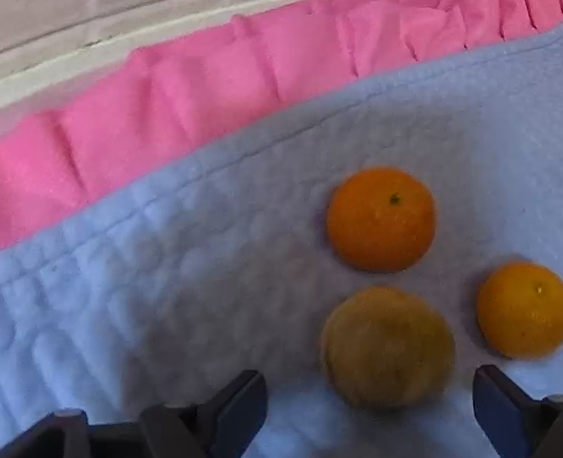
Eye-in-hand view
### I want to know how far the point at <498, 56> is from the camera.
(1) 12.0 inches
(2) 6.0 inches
1

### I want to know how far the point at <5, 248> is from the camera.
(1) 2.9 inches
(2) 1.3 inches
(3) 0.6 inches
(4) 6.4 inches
4

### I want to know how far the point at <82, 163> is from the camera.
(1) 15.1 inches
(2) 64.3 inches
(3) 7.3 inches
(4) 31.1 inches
3

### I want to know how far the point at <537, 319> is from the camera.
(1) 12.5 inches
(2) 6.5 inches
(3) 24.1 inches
2

